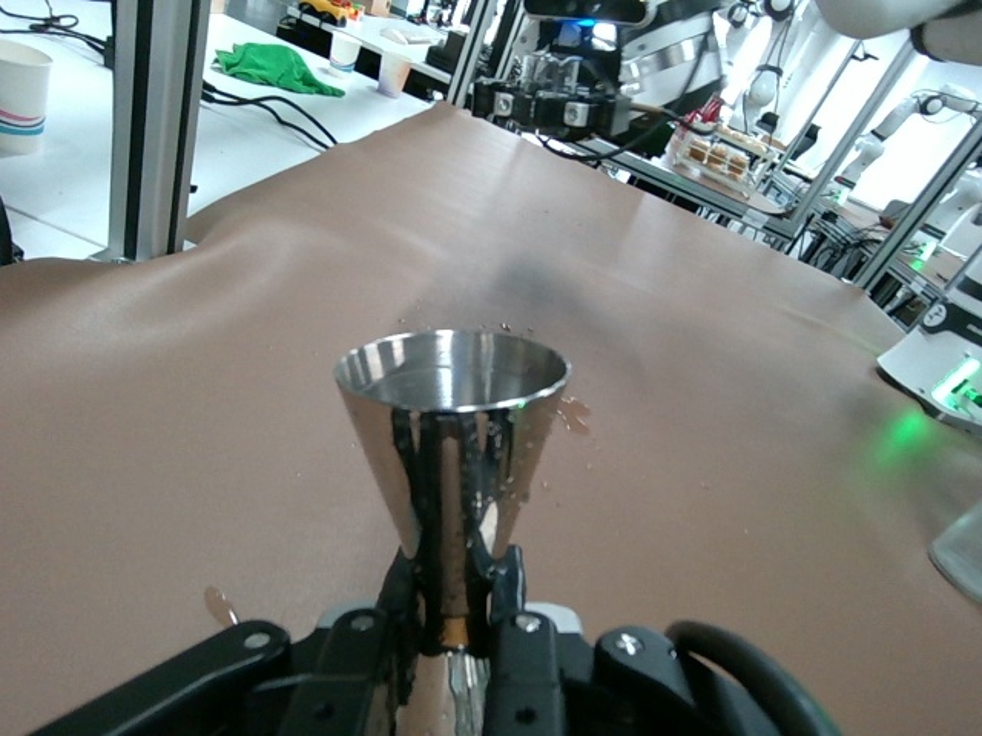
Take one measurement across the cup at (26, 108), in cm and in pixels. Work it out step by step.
Real span ~ 9.2 cm
Opposite edges: (26, 46), (26, 152)
Span in the image = 152 - 46 = 106 px
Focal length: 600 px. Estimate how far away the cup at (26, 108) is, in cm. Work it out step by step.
Distance = focal length * real span / span in the image = 600 * 9.2 / 106 = 52.1 cm
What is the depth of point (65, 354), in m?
0.356
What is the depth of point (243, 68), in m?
1.054
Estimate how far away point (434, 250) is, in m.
0.710
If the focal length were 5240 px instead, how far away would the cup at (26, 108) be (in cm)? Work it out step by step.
Distance = focal length * real span / span in the image = 5240 * 9.2 / 106 = 454.8 cm
